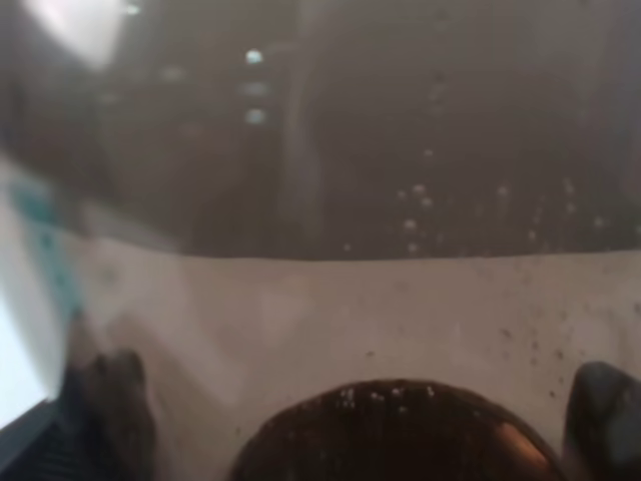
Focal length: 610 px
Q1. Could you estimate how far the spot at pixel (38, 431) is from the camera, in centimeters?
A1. 10.2 cm from the camera.

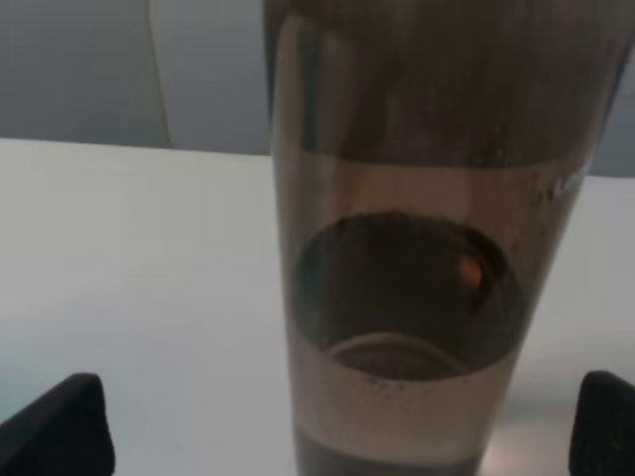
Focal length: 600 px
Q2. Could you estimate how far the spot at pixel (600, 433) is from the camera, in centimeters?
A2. 10.5 cm from the camera.

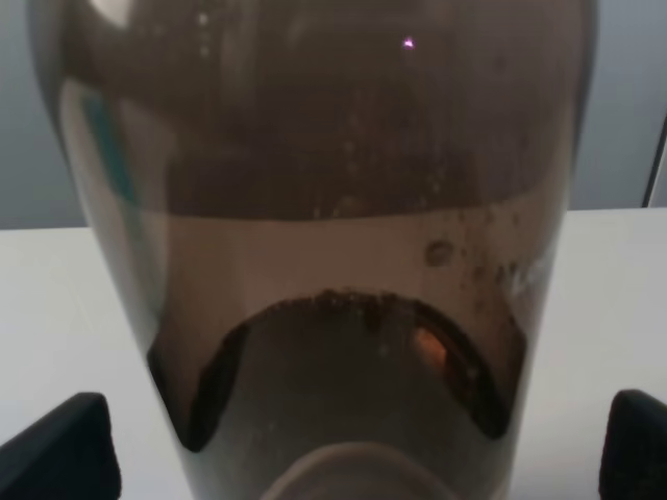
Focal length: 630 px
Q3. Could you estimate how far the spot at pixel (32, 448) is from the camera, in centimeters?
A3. 9.6 cm from the camera.

